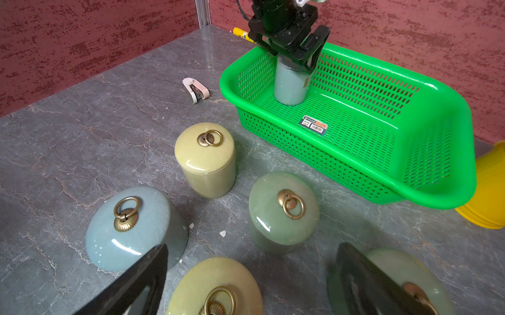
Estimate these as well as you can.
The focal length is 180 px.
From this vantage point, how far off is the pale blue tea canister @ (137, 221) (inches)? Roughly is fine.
About 7 inches.

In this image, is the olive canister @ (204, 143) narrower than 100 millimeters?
Yep.

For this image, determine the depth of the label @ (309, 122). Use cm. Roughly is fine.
I'd say 39 centimeters.

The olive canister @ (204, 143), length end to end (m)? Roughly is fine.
It's 0.11 meters long.

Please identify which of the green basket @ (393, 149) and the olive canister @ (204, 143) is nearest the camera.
That's the olive canister.

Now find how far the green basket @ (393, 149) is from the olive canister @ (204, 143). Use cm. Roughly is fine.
About 37 centimeters, straight-line.

